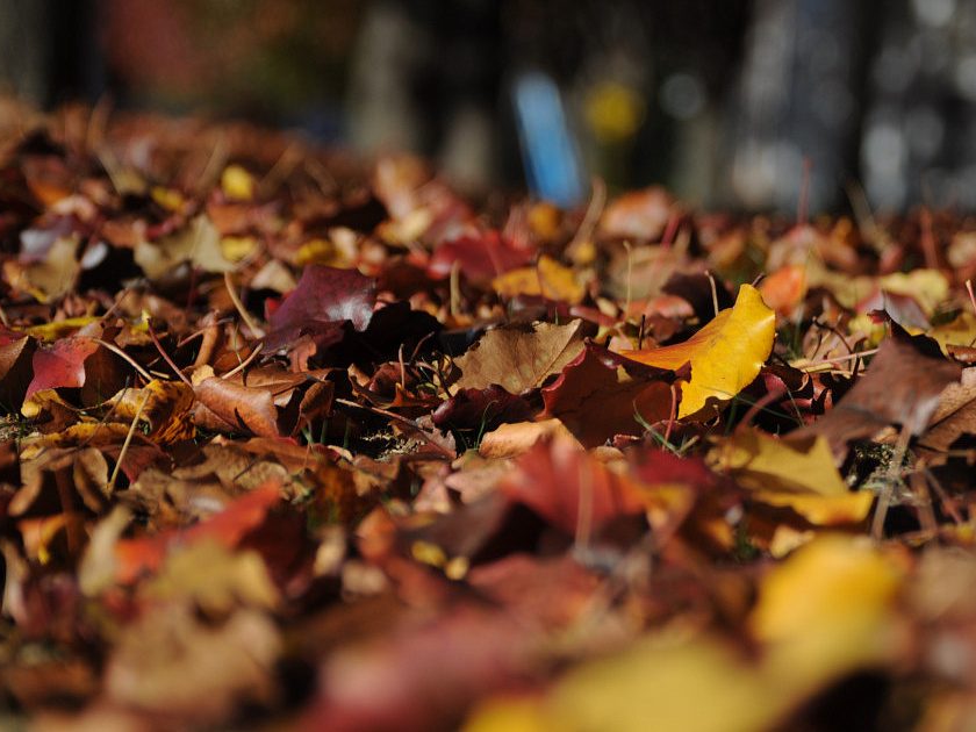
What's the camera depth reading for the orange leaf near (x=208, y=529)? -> Around 0.590 meters.
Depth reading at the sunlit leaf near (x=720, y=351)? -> Around 0.733 meters.
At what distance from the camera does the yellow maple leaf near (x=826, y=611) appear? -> Around 0.470 meters.
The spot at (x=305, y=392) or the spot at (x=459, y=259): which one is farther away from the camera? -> The spot at (x=459, y=259).
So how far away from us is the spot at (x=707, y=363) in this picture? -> Around 0.737 meters.
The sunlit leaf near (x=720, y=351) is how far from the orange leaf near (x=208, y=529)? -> Around 0.274 meters.
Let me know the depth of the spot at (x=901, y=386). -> Around 0.643 meters.
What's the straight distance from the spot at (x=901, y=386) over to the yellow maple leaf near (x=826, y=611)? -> Around 0.198 meters.
